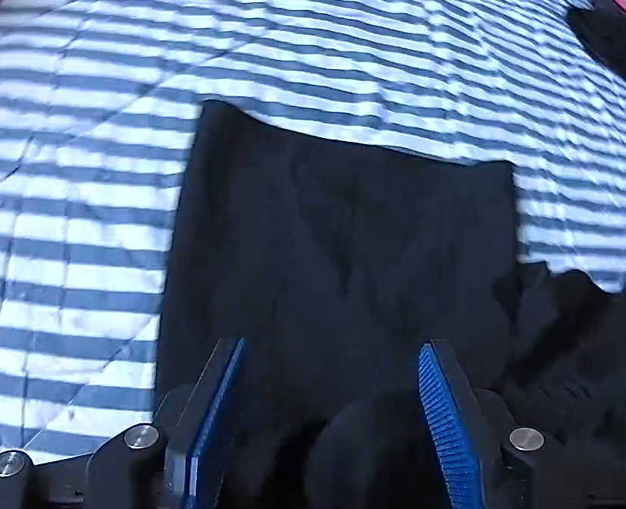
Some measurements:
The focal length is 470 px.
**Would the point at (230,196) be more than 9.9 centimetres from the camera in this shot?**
Yes.

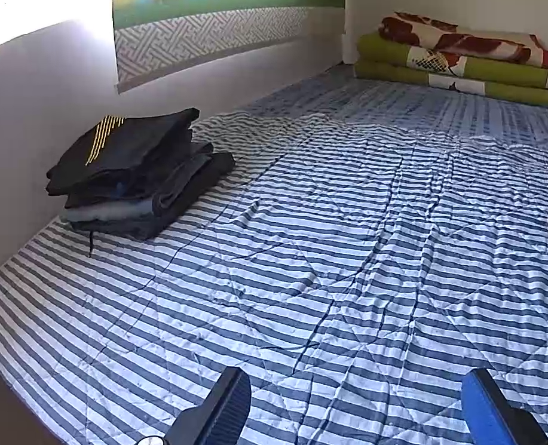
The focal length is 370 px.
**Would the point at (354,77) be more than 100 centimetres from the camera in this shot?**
Yes.

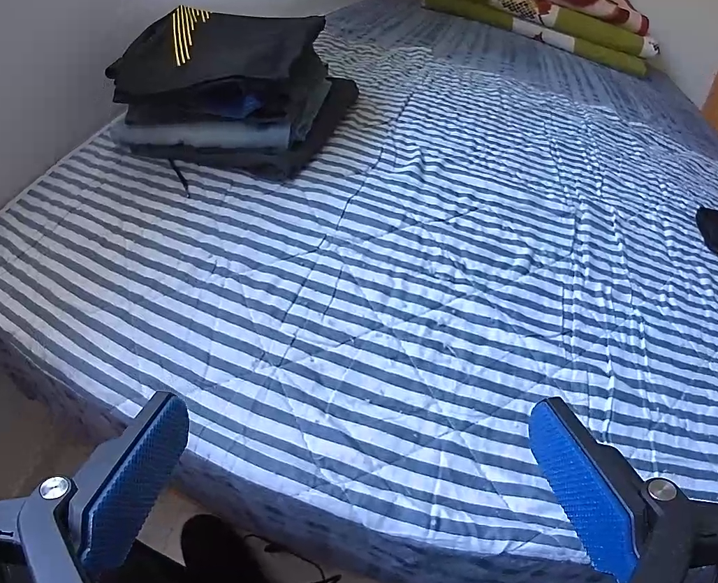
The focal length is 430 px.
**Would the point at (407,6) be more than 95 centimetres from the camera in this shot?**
Yes.

